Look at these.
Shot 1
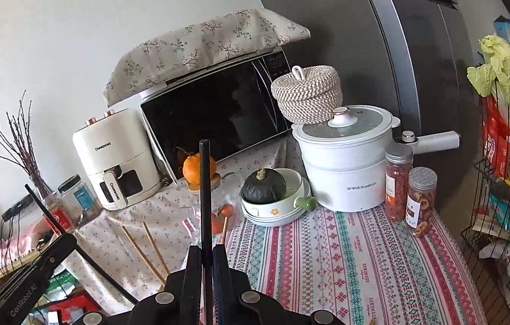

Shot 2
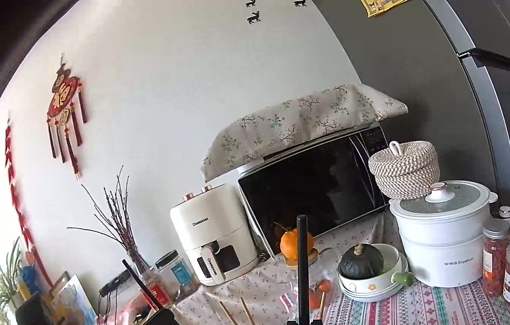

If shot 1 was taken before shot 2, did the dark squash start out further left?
yes

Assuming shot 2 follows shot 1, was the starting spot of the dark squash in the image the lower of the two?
no

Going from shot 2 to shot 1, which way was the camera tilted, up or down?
down

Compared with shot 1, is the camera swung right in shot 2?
no

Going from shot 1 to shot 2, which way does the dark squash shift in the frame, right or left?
right

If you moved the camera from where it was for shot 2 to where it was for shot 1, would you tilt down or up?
down

